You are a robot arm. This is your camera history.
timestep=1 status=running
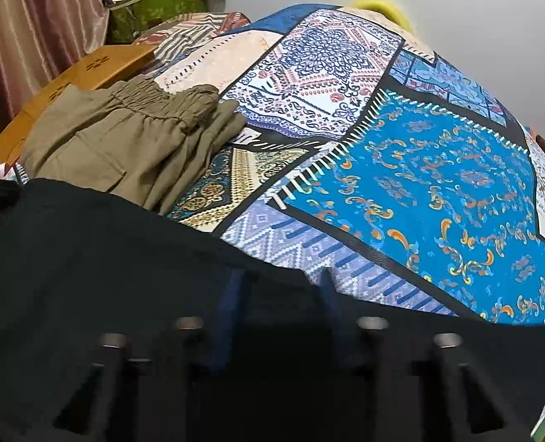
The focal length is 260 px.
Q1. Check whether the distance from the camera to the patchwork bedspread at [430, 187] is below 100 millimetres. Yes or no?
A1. no

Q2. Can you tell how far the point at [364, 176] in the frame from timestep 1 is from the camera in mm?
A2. Depth: 186 millimetres.

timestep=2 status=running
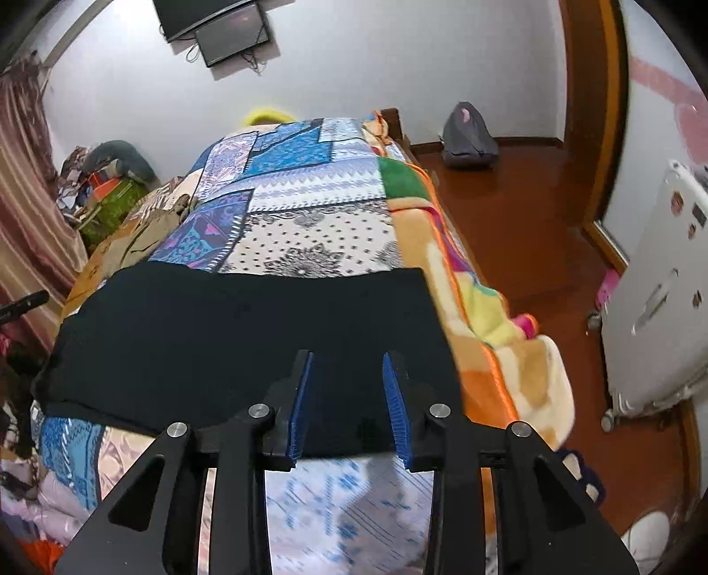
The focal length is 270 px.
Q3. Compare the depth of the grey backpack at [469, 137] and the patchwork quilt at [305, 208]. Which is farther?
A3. I think the grey backpack.

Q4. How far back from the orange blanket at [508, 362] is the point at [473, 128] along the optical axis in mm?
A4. It's 1002 millimetres deeper.

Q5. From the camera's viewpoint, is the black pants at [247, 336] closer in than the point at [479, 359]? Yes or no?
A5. no

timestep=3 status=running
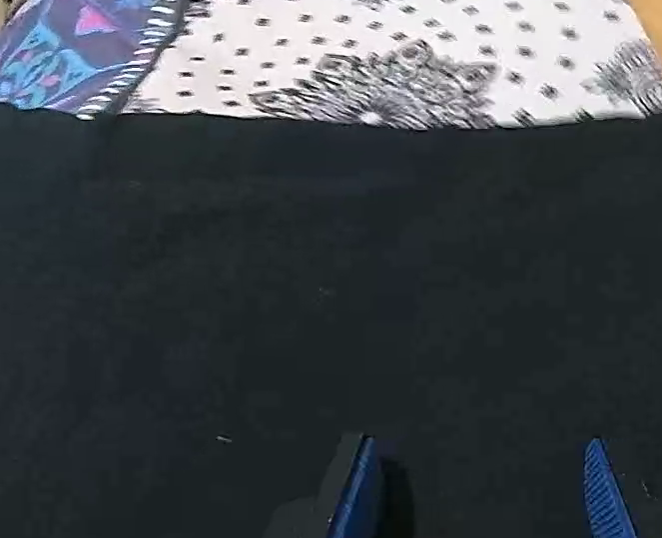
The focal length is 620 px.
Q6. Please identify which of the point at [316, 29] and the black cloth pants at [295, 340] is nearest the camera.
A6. The black cloth pants at [295, 340] is nearer the lens.

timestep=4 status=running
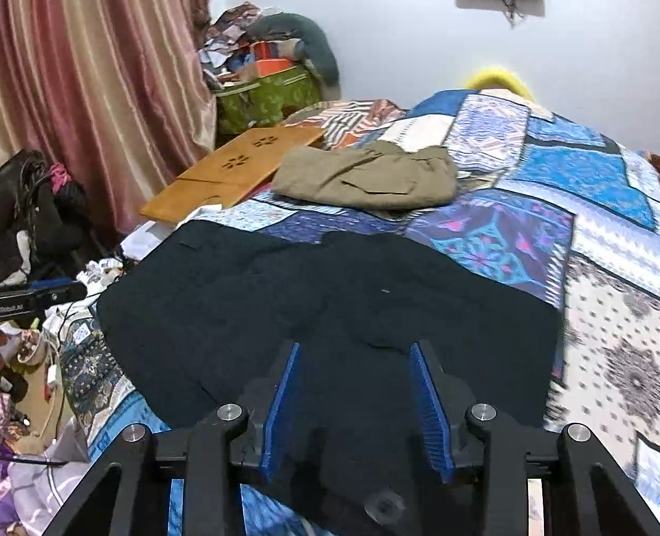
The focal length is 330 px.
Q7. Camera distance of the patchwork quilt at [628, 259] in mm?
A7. The depth is 288 millimetres.

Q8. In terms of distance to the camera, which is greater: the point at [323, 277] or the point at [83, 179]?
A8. That would be the point at [83, 179].

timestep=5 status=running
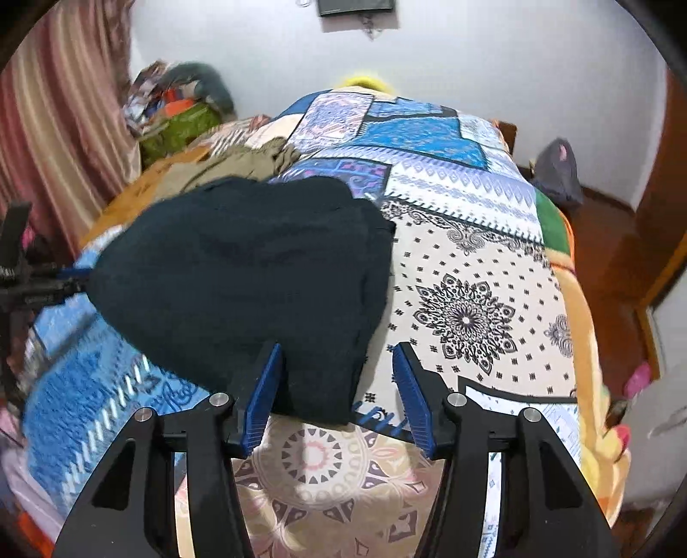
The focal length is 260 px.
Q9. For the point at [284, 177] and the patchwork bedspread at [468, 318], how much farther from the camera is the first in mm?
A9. By about 130 millimetres.

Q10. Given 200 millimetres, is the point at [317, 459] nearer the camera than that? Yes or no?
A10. yes

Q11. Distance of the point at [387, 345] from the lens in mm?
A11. It's about 173 millimetres away.

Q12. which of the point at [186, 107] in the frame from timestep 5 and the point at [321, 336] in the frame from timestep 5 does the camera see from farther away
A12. It would be the point at [186, 107] in the frame from timestep 5.

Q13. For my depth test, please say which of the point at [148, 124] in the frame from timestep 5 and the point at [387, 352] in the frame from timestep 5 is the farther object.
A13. The point at [148, 124] in the frame from timestep 5, by depth.

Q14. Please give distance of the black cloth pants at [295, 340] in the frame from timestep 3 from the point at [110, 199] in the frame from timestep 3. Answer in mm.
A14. About 81 millimetres.

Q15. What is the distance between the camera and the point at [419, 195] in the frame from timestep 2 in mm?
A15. Looks like 416 millimetres.

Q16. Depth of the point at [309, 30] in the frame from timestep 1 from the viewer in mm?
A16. It's 335 millimetres away.

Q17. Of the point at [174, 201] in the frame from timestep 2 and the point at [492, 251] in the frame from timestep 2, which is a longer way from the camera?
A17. The point at [492, 251] in the frame from timestep 2 sits farther back.

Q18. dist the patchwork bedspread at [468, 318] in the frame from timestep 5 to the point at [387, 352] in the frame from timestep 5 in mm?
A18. Around 98 millimetres, point to point.

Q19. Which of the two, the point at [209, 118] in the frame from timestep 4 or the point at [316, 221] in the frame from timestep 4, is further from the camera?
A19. The point at [209, 118] in the frame from timestep 4 is further.

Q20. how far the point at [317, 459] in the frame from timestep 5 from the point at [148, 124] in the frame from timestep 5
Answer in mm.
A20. 1949 millimetres or so.

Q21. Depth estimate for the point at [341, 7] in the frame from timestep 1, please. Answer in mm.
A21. 378 millimetres, roughly.

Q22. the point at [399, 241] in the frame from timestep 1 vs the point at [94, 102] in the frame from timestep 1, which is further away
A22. The point at [94, 102] in the frame from timestep 1 is deeper.

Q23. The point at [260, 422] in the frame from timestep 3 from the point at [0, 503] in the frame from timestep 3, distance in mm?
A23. Roughly 72 millimetres.

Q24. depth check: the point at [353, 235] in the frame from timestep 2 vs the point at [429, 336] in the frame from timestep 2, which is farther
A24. The point at [353, 235] in the frame from timestep 2, I'd say.

